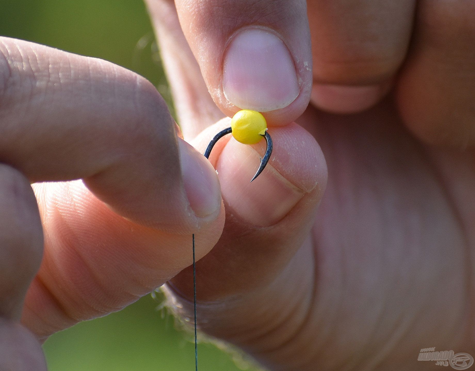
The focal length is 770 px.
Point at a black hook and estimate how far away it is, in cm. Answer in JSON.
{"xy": [229, 132], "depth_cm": 13.1}
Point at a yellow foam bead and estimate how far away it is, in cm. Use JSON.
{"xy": [248, 126], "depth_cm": 12.4}
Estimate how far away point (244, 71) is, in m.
0.125
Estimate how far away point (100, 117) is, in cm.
10.7
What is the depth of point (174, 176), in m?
0.113
